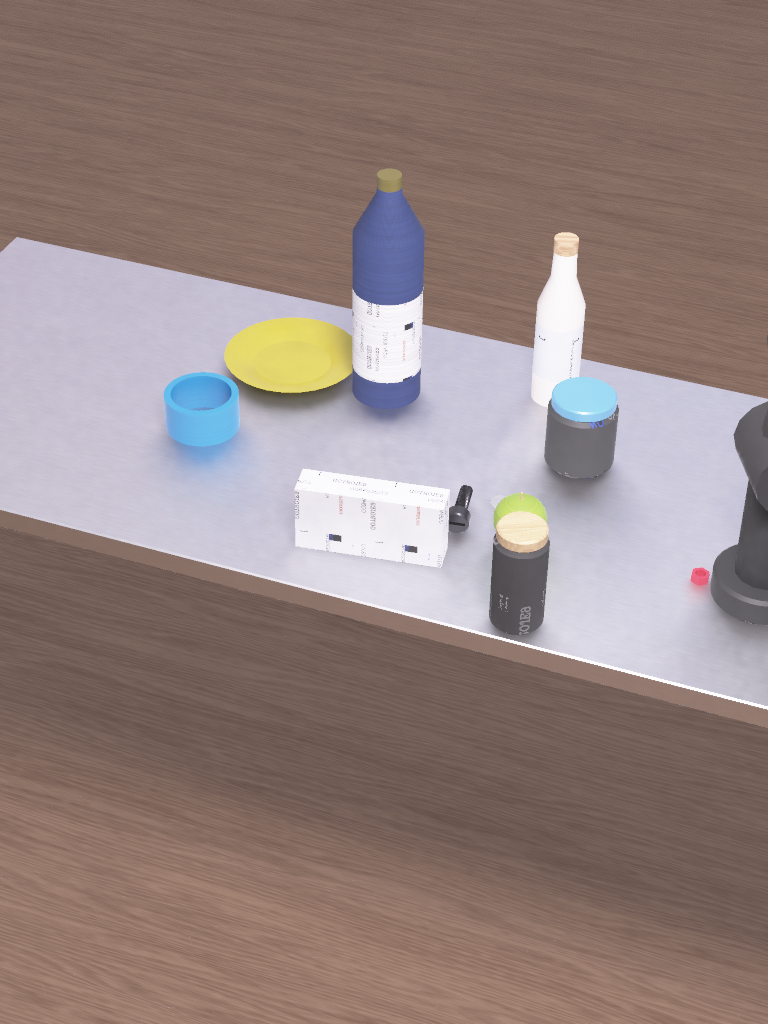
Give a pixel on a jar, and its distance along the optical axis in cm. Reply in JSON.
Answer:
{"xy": [519, 573], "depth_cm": 205.8}

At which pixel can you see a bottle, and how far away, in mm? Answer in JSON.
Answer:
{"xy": [387, 298], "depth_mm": 2354}

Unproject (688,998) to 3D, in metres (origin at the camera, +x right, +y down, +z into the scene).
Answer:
(0.433, 0.691, 2.736)

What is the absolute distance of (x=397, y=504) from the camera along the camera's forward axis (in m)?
2.17

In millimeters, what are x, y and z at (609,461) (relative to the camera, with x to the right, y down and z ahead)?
(274, -61, 2343)

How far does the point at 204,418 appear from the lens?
7.751 feet

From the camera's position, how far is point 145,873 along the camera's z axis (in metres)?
2.91

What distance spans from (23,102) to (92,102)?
0.576 ft

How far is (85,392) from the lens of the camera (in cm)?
247.7

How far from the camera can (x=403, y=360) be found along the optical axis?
7.927 feet

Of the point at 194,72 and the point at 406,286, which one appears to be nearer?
the point at 406,286

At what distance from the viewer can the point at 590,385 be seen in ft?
7.64

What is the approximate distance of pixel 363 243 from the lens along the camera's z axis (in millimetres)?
2322

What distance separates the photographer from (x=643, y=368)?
3995 mm

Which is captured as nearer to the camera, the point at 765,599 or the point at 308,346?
the point at 765,599

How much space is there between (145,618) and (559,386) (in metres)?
1.26

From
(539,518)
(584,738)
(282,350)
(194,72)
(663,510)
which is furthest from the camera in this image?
(194,72)

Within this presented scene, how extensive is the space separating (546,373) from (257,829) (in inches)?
37.36

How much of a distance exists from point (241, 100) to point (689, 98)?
45.52 inches
